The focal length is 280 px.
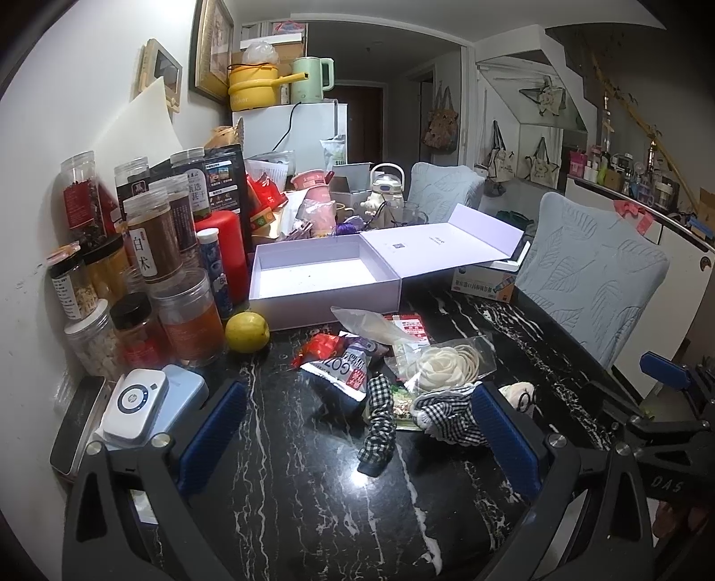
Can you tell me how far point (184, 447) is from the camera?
6.1 cm

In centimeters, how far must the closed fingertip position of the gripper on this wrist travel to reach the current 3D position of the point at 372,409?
13.4

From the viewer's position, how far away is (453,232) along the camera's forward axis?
562 millimetres

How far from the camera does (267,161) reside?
2.317ft

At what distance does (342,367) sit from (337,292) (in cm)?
14.6

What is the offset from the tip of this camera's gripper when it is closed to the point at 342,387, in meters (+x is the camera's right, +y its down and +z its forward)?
(-0.012, 0.045, 0.117)

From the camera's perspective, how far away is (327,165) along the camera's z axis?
777mm

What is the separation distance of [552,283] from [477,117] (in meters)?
1.82

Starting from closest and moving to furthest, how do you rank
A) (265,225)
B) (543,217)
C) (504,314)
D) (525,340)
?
(525,340), (504,314), (265,225), (543,217)

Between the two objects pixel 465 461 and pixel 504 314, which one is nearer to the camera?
pixel 465 461

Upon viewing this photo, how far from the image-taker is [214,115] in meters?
0.87

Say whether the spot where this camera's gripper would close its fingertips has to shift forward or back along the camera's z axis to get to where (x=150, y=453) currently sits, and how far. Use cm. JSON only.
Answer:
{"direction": "back", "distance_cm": 7.7}

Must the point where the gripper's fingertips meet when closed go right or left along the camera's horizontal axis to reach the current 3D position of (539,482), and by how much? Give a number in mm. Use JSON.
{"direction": "right", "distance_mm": 52}

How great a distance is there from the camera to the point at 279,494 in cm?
19.1

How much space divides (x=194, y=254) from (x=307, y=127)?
0.97m

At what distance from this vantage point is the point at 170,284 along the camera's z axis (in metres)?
0.27

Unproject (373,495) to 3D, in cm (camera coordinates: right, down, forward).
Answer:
(1.5, 16.8, 19.5)

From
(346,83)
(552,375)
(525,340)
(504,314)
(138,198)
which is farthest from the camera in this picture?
(346,83)

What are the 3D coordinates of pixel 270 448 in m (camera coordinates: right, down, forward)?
(-0.084, 0.143, 0.233)

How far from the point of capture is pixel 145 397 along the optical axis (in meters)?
0.21

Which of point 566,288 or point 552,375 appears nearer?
point 552,375

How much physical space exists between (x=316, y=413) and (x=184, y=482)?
0.23m

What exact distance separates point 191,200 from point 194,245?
0.08 m

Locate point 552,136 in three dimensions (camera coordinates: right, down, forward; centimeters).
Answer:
(193.6, -162.7, 180.8)

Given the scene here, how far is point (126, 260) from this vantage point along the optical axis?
0.30 meters

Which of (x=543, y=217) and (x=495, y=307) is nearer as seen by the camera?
(x=495, y=307)

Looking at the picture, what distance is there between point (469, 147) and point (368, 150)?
222.9 cm
